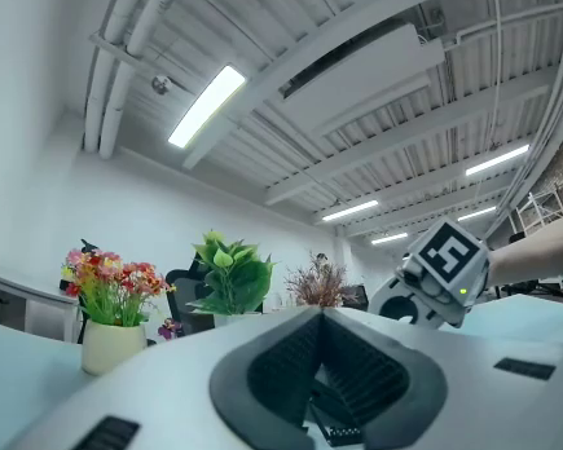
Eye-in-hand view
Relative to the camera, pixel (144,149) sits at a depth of 2.91 meters.
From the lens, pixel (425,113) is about 2.35 meters away.
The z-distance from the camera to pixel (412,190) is 4.14 meters.
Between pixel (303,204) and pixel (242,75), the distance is 4.23 meters.
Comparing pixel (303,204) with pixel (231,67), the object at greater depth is pixel (303,204).
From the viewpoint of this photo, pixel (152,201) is 2.97 meters away.
